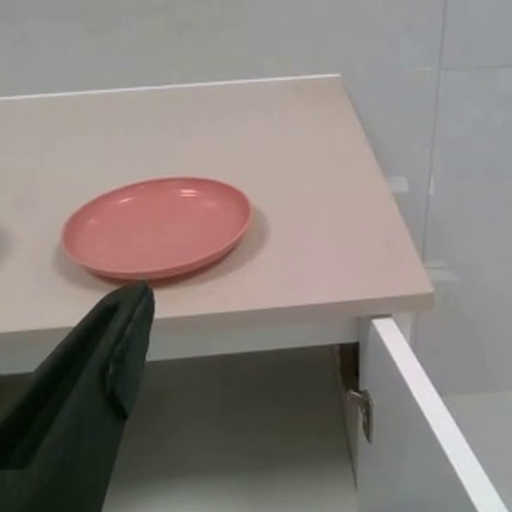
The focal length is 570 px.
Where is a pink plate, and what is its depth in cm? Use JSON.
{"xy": [164, 224], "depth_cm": 53.3}
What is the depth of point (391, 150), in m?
1.02
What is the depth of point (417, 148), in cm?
102.4
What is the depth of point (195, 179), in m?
0.57
